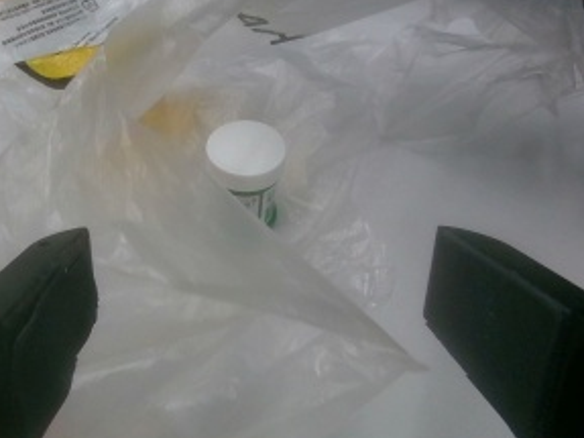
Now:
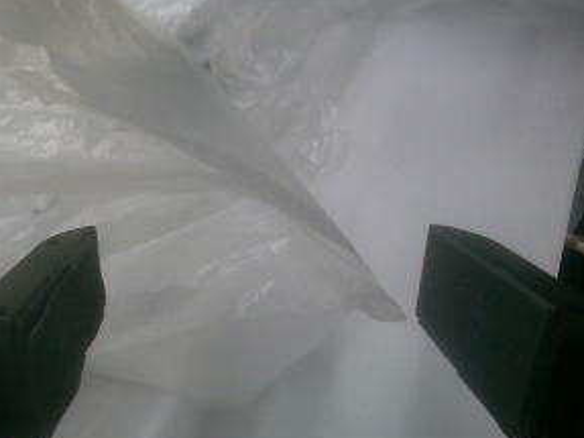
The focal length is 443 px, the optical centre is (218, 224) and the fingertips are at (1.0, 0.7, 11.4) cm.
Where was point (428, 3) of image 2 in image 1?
[462, 139]
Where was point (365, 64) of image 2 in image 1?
[406, 196]
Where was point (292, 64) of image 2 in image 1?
[341, 192]
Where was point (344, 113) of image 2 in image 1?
[392, 247]
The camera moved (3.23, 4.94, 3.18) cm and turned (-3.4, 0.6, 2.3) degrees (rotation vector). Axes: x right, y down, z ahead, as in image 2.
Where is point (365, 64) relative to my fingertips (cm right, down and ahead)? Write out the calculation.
Match in image 1: (406, 196)
Lens distortion: small
Without the rotation = (406, 196) rotated by (3.4, -0.6, -2.3) degrees = (400, 162)
Shift in y = 162 − 64 = 98 px
Pixels from centre = 162 − 224 = -62 px
Depth = (focal length × move down − pixels from centre × move ahead) / shift = (443 × 4.94 − (-62) × 3.18) / 98 = (2188.42 − (-197.16)) / 98 = 2385.58 / 98 = 24.3 cm
Right of the camera = (x − centre x) × depth / focal length = (365 − 218) × 24.3 / 443 = 8.1 cm
Down from the camera = (y − centre y) × depth / focal length = (64 − 224) × 24.3 / 443 = -8.8 cm
From the fingertips = (right, down, depth) − fingertips = (8.1, -8.8, 24.3) − (1.0, 0.7, 11.4) = (7.1, -9.5, 12.9) cm
Would the fingertips close on that exact spot? no
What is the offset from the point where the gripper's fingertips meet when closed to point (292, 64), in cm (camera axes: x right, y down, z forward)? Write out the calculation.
Match in image 1: (341, 192)
Lens distortion: small
Without the rotation = (341, 192) rotated by (3.4, -0.6, -2.3) degrees = (335, 161)
Shift in y = 161 − 64 = 97 px
Pixels from centre = 161 − 224 = -63 px
Depth = (focal length × move down − pixels from centre × move ahead) / shift = (443 × 4.94 − (-63) × 3.18) / 97 = (2188.42 − (-200.34)) / 97 = 2388.76 / 97 = 24.6 cm
Right of the camera = (x − centre x) × depth / focal length = (292 − 218) × 24.6 / 443 = 4.1 cm
Down from the camera = (y − centre y) × depth / focal length = (64 − 224) × 24.6 / 443 = -8.9 cm
From the fingertips = (right, down, depth) − fingertips = (4.1, -8.9, 24.6) − (1.0, 0.7, 11.4) = (3.1, -9.6, 13.2) cm
Would the fingertips close on that exact spot? no
